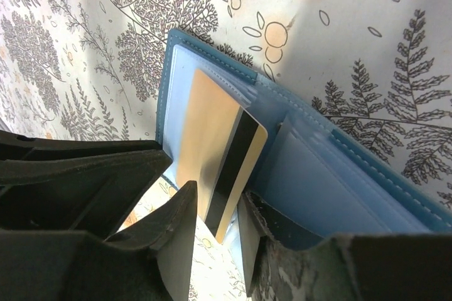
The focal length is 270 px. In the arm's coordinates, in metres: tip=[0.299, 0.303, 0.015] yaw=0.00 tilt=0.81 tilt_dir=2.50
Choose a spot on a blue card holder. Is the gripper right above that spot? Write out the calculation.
Blue card holder: pixel (321, 179)
Spot straight below the gripper: (217, 187)
Error right in the picture ~ 0.053 m
Error up in the picture ~ 0.023 m
Picture right, in the arm's axes = (cos(yaw), sin(yaw)) = (cos(0.00), sin(0.00)) = (1.000, 0.000)
Picture up, in the arm's axes = (-sin(yaw), cos(yaw)) = (0.000, 1.000)
Move = error right * picture right + error up * picture up = 0.053 * (1.000, 0.000) + 0.023 * (0.000, 1.000) = (0.053, 0.023) m
Target = tip + move = (0.299, 0.303) + (0.053, 0.023) = (0.352, 0.326) m
Distance to move = sqrt(0.053**2 + 0.023**2) = 0.058 m
Lined up (within 0.02 m)? 0.058 >= 0.02, so no
